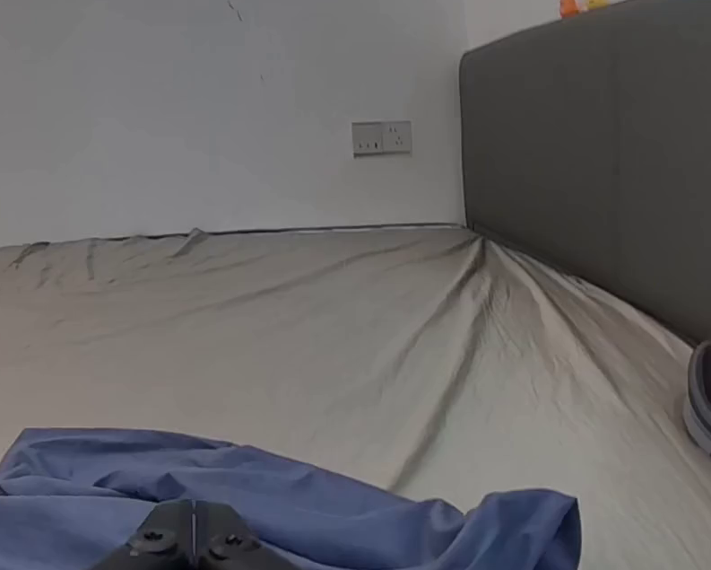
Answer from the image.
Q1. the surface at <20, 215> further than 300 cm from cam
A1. No

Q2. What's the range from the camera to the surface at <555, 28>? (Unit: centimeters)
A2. 89.6 cm

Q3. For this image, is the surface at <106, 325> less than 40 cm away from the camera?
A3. No

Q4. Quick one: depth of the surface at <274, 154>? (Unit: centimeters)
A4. 139.2 cm

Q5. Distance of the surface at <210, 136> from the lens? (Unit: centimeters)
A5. 134.1 cm

